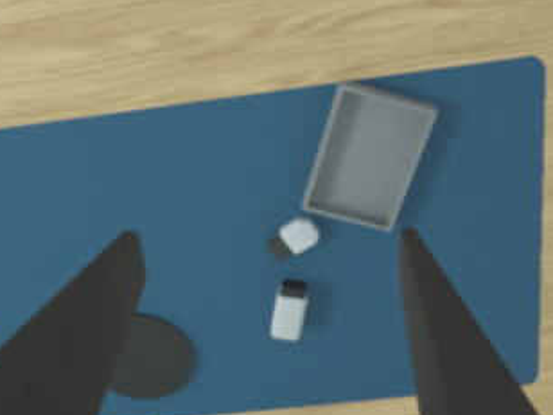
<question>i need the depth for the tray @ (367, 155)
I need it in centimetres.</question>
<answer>43.5 cm</answer>
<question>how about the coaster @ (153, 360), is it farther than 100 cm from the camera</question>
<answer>No</answer>
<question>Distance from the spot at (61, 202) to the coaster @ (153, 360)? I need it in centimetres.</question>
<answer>16.5 cm</answer>
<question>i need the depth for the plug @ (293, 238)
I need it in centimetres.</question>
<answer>46.2 cm</answer>
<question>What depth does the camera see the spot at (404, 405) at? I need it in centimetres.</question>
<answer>55.6 cm</answer>
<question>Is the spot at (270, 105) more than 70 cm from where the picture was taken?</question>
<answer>No</answer>
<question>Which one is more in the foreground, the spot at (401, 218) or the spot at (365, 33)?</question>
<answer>The spot at (365, 33)</answer>
